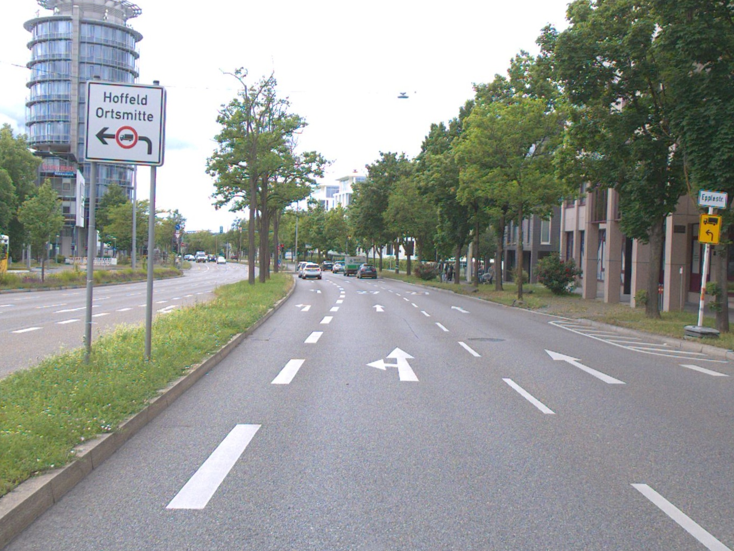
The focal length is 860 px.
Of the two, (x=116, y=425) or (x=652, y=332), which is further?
(x=652, y=332)

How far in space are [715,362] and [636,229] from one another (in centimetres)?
1179

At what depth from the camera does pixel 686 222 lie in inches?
1185

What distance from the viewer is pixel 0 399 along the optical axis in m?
7.96

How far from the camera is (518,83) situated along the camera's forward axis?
44547 mm

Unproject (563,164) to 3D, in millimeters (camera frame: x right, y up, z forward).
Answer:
(6323, 3423, 27924)

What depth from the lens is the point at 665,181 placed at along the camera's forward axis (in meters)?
24.1

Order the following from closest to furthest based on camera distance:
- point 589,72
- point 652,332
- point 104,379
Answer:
point 104,379 < point 652,332 < point 589,72

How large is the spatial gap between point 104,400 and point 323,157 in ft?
180

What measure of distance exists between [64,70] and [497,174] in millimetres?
29369

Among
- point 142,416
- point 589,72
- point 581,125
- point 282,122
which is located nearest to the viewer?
point 142,416

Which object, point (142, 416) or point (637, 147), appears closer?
point (142, 416)

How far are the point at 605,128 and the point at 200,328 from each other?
13.0m

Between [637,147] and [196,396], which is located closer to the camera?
[196,396]

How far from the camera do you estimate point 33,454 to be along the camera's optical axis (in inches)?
237

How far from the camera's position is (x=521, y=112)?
37399mm

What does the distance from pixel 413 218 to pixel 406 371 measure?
64657mm

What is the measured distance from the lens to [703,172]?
20.6m

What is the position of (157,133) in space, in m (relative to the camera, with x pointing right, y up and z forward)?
(-2.78, 1.80, 11.36)

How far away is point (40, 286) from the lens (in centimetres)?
4636

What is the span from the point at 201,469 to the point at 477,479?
6.95ft

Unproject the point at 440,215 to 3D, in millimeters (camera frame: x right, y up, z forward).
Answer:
(5493, 4288, 64452)

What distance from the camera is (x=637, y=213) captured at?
85.2ft
